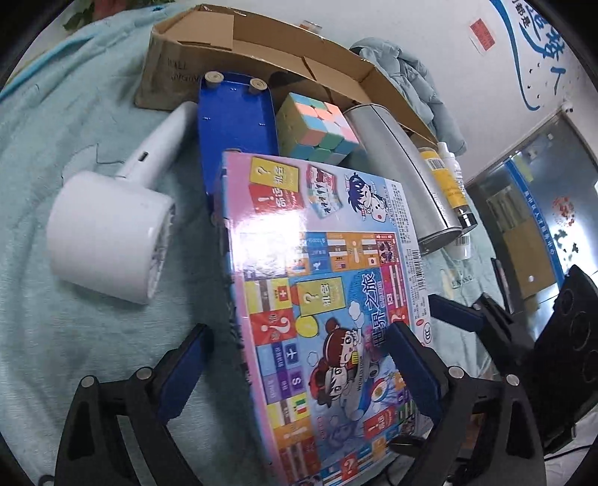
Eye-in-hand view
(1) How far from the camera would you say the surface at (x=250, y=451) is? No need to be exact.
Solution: 4 in
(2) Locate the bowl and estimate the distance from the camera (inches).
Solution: No bowl visible
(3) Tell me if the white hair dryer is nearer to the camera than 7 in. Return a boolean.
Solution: True
